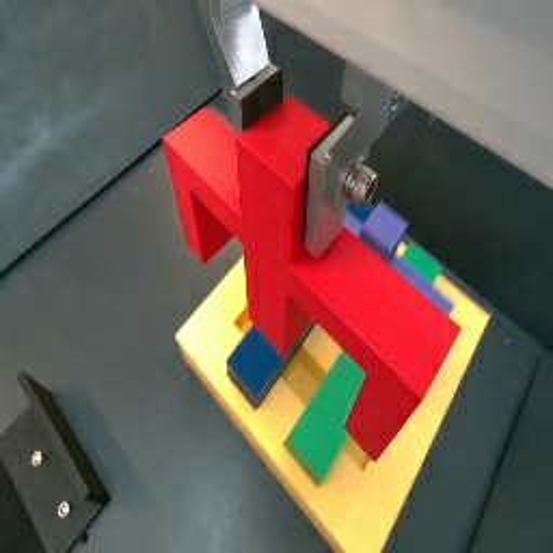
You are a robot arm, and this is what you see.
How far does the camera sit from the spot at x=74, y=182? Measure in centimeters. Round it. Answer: Roughly 45 cm
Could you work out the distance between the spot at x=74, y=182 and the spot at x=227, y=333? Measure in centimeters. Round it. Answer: Roughly 29 cm
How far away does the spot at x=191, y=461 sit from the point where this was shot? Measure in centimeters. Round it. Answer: Roughly 34 cm
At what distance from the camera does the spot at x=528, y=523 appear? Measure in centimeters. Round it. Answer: Roughly 29 cm
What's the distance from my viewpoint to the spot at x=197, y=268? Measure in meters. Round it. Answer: Roughly 0.43 m
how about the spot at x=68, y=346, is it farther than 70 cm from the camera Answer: No
